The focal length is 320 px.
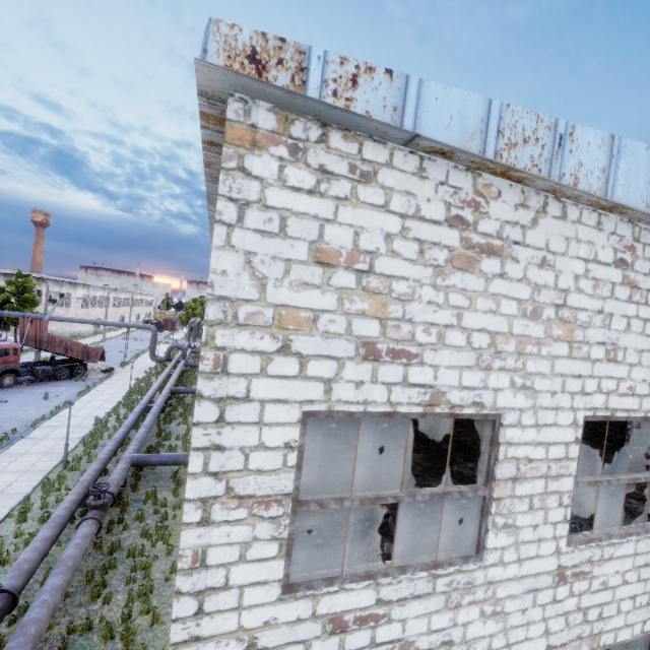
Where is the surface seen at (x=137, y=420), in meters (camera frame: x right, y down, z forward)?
(-12.98, 6.65, 22.52)

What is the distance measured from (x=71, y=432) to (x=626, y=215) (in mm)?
26790

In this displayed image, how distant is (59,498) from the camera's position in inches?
530

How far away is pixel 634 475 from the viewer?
565 centimetres

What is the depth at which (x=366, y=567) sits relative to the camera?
412cm

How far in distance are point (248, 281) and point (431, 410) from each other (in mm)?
2731

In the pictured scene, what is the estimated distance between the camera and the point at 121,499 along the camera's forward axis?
1366 centimetres

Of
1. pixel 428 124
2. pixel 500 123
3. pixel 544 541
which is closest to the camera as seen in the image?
pixel 428 124

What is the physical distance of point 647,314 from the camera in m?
5.36

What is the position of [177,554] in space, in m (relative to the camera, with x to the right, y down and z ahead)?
(-5.24, 8.12, 11.52)

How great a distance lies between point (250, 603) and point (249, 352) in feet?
8.95

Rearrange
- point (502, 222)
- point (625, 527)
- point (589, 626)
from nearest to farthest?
point (502, 222)
point (589, 626)
point (625, 527)

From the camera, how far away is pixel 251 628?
139 inches

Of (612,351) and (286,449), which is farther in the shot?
(612,351)

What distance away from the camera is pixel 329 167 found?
11.5 feet

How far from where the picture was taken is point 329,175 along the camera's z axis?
11.5 feet

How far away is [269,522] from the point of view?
11.6ft

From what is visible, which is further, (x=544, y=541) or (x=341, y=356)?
(x=544, y=541)

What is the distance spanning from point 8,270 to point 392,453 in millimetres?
69472

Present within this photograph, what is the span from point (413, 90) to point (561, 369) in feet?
14.0

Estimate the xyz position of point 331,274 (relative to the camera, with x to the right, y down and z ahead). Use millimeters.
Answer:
(73, -554, 3580)

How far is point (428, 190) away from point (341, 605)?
199 inches

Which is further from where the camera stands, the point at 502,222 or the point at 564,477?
the point at 564,477
